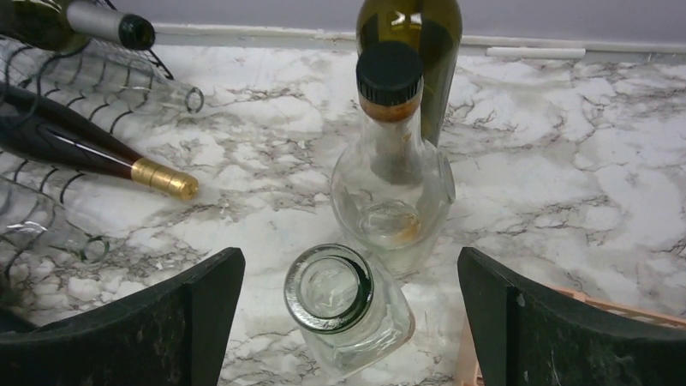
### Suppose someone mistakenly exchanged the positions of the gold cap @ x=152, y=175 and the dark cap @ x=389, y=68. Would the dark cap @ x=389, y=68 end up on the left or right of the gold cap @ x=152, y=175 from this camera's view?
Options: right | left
left

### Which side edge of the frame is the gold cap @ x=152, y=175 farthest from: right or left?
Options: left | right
right

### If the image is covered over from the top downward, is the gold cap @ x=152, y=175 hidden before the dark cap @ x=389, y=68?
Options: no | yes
no

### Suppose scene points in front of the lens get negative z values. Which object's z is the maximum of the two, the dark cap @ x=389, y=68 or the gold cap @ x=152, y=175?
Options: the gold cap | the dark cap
the dark cap

